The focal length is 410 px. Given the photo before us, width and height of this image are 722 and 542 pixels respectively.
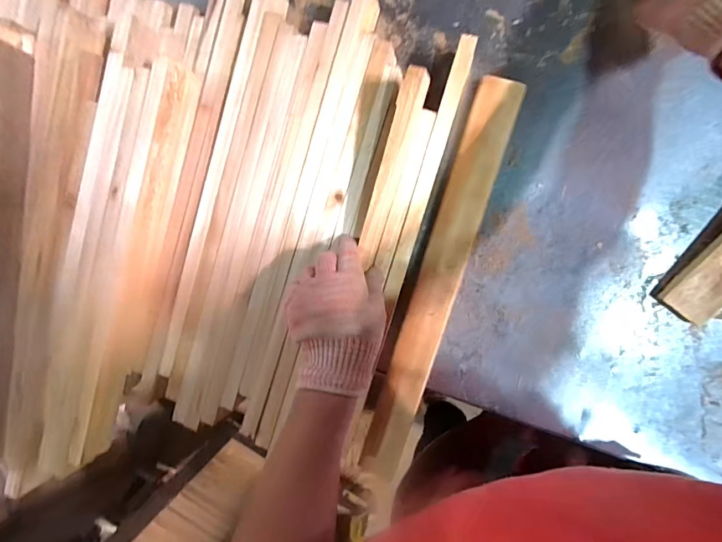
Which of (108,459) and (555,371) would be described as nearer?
(555,371)

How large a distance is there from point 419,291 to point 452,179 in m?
0.14

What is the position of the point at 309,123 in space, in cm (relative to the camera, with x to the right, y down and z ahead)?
(-6.0, -17.1, 47.3)

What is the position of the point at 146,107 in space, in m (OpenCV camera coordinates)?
(-0.240, -0.183, 0.461)

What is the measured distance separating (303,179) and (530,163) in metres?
0.27

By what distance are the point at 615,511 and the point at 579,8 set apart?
0.51 metres

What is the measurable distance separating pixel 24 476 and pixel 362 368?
49.1 cm

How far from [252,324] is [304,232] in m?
0.13

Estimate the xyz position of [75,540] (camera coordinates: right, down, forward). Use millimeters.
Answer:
(-766, 722, 1108)

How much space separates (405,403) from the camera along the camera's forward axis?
1.639 feet

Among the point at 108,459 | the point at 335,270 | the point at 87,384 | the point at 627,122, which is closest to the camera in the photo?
the point at 335,270

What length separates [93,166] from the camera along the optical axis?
47.9 centimetres

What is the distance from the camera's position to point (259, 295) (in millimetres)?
496

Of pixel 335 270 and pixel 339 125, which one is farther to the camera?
pixel 339 125

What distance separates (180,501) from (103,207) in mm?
754

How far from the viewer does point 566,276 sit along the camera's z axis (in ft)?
1.58

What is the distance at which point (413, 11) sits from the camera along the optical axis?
1.613 feet

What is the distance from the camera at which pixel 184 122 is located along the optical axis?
499 millimetres

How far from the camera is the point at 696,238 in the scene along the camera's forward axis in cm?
45.0

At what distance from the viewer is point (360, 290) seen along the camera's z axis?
0.40m

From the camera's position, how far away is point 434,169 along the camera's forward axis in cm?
45.7

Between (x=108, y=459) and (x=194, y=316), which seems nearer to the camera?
(x=194, y=316)

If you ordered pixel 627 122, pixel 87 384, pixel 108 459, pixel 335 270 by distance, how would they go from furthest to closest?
pixel 108 459
pixel 87 384
pixel 627 122
pixel 335 270
